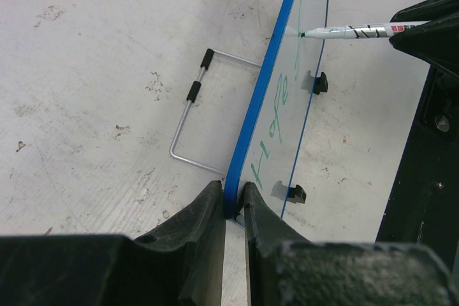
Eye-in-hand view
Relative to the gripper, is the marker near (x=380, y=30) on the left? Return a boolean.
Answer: False
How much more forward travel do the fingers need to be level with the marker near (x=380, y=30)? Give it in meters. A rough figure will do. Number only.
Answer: 0.12
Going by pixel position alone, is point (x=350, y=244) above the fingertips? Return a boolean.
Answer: False
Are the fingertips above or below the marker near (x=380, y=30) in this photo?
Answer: Below
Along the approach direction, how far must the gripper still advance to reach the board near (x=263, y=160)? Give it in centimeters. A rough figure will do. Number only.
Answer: 2
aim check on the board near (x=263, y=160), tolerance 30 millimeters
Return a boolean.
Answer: True
